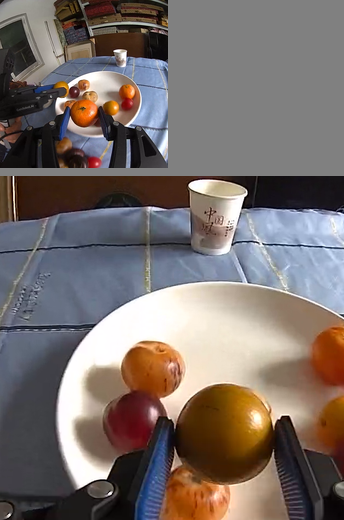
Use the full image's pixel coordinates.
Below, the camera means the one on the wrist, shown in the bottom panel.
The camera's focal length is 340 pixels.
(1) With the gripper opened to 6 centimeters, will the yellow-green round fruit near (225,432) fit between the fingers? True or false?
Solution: true
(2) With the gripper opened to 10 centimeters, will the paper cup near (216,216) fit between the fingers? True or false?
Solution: true
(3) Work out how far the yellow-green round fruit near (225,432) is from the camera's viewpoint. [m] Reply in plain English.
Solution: The range from the camera to the yellow-green round fruit near (225,432) is 0.107 meters.
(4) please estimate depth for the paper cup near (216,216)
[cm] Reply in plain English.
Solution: The range from the camera to the paper cup near (216,216) is 38.5 centimeters.
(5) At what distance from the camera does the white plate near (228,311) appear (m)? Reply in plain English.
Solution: Along the camera's viewing axis, the white plate near (228,311) is 0.310 meters out.
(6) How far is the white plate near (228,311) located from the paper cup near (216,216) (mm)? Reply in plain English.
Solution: The vector from the white plate near (228,311) to the paper cup near (216,216) has a length of 144 millimeters.
